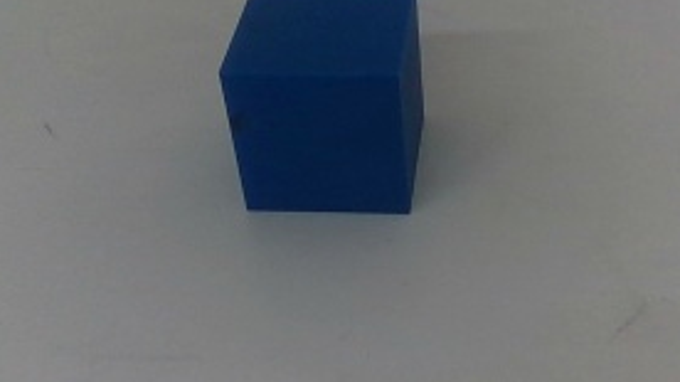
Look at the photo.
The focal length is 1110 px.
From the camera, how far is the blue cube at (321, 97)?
The estimated depth of the blue cube at (321, 97) from the camera is 0.312 meters.
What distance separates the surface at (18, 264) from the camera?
The estimated depth of the surface at (18, 264) from the camera is 0.332 meters.
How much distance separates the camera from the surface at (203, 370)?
The range from the camera to the surface at (203, 370) is 0.293 meters.
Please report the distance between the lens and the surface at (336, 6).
Measured from the camera, the surface at (336, 6) is 0.333 meters away.
